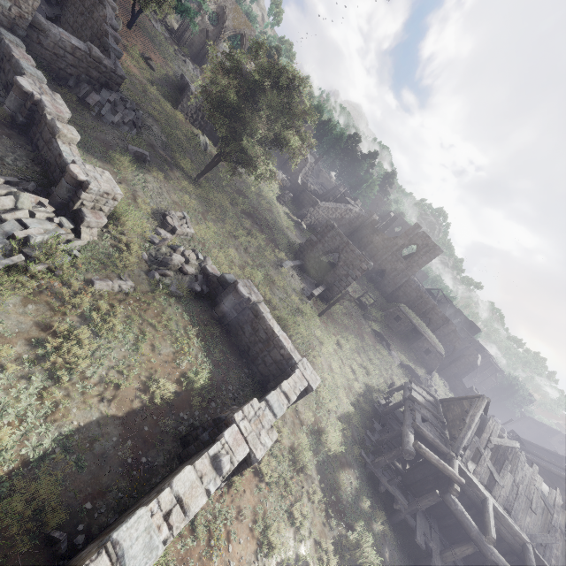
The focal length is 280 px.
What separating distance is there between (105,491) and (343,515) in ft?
32.1

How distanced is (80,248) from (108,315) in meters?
2.93

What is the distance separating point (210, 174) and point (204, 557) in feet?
77.6

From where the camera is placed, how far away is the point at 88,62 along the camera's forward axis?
49.9ft

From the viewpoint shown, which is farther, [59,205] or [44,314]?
[59,205]

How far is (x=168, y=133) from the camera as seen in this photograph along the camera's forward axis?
21781 millimetres

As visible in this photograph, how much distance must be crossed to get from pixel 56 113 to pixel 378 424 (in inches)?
934

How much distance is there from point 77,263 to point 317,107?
7996 centimetres

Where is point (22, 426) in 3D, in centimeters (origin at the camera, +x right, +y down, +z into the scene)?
(-567, 313, 616)

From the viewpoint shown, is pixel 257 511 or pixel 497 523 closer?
pixel 257 511

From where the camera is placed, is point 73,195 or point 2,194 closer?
point 2,194

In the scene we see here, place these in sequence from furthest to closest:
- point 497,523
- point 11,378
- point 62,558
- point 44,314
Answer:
1. point 497,523
2. point 44,314
3. point 11,378
4. point 62,558

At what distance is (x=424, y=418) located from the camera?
18188 mm

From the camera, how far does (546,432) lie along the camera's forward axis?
6297cm

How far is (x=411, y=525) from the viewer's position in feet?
45.2

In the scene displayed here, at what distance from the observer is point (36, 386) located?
22.1 feet

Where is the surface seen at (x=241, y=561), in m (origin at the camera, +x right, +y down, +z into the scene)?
(-1.16, 7.85, 7.99)

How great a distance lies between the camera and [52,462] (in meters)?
6.20

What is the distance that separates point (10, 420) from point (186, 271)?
7.82 m

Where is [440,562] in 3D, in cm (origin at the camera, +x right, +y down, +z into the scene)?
(728, 1291, 1305)

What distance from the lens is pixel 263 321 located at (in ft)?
42.7

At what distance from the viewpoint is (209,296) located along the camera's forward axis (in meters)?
14.1

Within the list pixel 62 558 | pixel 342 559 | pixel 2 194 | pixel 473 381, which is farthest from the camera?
pixel 473 381
